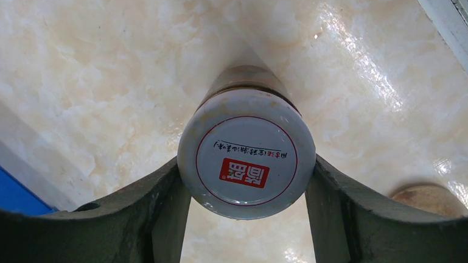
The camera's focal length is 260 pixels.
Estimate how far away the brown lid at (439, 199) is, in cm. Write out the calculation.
Actual span ~ 5.5 cm
Edge pixels: (400, 189), (466, 207)
Span in the image = sqrt((466 - 400)**2 + (207 - 189)**2) = 68 px
Distance from the camera = focal length * actual span / span in the image = 260 * 5.5 / 68 = 21.0 cm
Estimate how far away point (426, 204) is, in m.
0.214
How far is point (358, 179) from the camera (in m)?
0.221
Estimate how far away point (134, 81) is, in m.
0.215
